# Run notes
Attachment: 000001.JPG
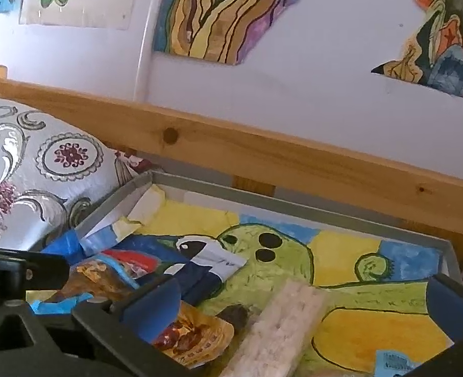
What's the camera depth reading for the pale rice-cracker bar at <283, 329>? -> About 244 millimeters.
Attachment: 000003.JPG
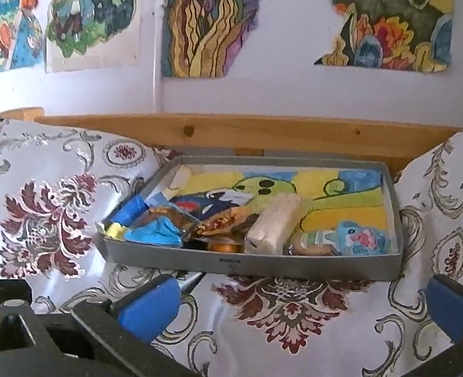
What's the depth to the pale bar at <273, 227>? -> About 420 millimeters.
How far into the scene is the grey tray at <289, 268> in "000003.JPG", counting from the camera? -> About 399 millimeters.
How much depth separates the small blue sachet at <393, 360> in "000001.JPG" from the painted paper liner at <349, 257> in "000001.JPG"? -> About 130 millimeters.
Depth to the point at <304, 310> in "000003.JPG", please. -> About 357 millimeters.
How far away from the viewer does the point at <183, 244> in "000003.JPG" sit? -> About 457 millimeters.
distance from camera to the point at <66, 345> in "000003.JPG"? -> About 80 millimeters.
